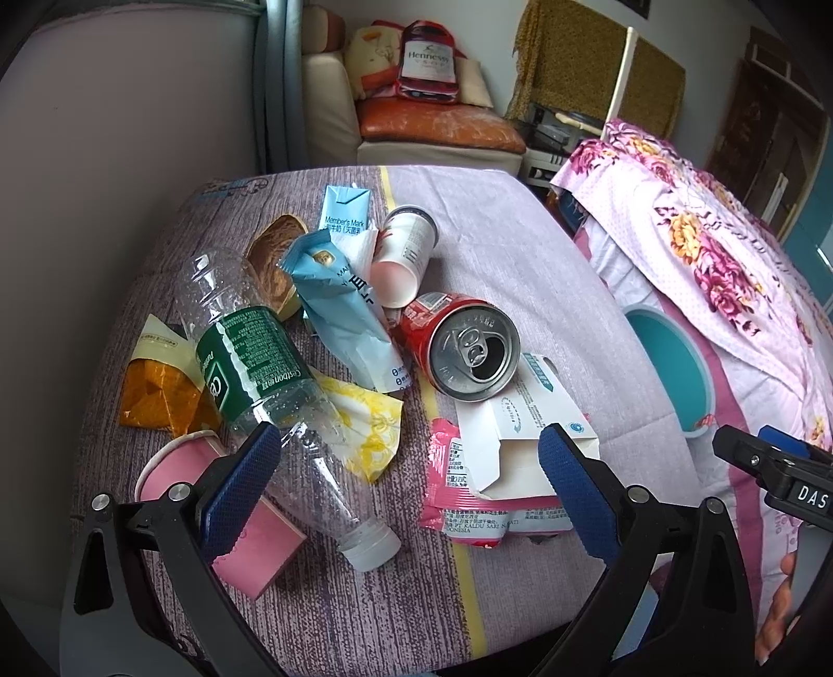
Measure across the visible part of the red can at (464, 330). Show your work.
True span: about 5.3 cm
Edge pixels: (436, 389), (480, 299)
Span in pixels = sqrt((480 - 436)^2 + (389 - 299)^2) = 100 px
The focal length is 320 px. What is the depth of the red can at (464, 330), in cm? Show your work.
Distance = focal length * true span / span in pixels = 320 * 5.3 / 100 = 17.0 cm
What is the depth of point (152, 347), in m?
0.180
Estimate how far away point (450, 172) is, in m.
0.479
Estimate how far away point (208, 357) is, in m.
0.159
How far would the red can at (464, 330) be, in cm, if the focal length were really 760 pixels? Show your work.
Distance = focal length * true span / span in pixels = 760 * 5.3 / 100 = 40.3 cm
